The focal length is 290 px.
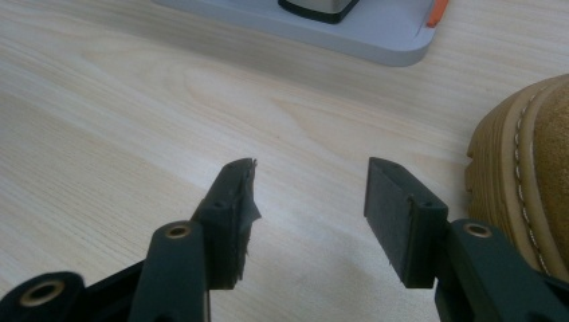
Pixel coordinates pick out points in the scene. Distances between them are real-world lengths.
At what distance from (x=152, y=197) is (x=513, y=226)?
0.157 m

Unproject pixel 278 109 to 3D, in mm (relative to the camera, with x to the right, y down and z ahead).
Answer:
(-3, -31, 175)

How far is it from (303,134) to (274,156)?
0.84 inches

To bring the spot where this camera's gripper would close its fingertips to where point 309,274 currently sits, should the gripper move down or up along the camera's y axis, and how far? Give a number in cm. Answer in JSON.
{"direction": "down", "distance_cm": 4.3}

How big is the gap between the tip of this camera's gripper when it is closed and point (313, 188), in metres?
0.036

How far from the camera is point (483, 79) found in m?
0.175

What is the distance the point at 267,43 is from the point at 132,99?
0.326 feet

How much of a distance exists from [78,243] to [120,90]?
4.05 inches

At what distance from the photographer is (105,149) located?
0.170 meters

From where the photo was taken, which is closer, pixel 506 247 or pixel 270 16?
pixel 506 247

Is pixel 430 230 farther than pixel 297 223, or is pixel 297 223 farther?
pixel 297 223

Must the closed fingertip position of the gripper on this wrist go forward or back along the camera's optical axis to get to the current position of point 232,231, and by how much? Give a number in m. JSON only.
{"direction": "back", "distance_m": 0.043}

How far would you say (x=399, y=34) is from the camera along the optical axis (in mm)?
184

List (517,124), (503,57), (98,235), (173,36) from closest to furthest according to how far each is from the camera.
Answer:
(517,124)
(98,235)
(503,57)
(173,36)

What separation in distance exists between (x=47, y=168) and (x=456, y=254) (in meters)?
0.202

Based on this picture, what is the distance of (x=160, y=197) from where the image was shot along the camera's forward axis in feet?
0.495

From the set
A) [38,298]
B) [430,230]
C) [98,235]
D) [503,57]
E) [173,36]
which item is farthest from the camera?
[173,36]

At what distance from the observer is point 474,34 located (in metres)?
0.197

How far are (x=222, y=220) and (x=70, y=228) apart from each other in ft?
0.404

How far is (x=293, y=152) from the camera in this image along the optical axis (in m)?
0.159

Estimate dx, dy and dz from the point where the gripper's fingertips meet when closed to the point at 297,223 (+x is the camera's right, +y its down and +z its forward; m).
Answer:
(-0.003, 0.023, 0.026)

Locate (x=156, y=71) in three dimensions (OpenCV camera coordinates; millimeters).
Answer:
(-88, -62, 201)

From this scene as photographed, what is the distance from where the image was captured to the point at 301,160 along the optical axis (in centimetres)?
15.6

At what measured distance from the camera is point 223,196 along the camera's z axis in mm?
75

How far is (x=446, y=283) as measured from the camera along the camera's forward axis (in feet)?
0.220

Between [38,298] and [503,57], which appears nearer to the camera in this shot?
[38,298]

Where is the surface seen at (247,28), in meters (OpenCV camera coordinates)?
(-0.027, -0.099, 0.218)
